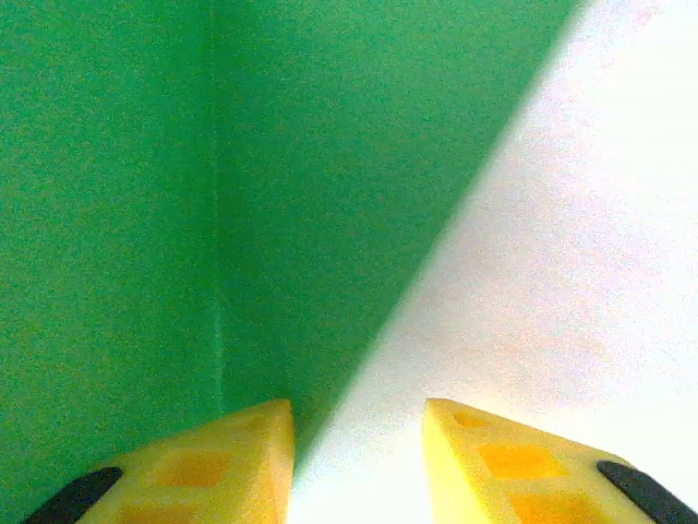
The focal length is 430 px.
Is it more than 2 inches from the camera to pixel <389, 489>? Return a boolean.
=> True
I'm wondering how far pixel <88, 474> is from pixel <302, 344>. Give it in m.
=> 0.065
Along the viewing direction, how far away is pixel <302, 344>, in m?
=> 0.122
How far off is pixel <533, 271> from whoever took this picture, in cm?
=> 10.1
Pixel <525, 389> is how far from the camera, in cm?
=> 10.7
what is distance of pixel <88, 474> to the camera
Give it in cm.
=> 6.3
